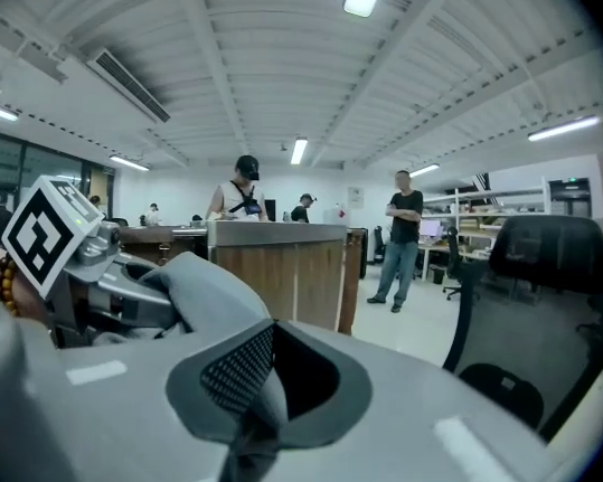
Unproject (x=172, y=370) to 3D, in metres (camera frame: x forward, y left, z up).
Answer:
(0.043, 0.044, -0.047)

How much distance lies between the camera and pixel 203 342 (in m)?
0.07

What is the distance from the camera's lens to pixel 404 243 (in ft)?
6.23

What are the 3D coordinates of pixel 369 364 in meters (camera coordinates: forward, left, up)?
(0.061, -0.029, -0.051)

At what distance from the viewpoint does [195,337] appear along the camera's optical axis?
2.66 inches

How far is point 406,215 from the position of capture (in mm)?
1777

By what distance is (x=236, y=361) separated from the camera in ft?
0.22

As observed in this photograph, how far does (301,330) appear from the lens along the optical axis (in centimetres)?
9.1

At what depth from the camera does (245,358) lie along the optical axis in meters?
0.07

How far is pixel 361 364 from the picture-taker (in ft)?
0.20

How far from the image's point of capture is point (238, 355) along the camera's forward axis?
0.07 metres
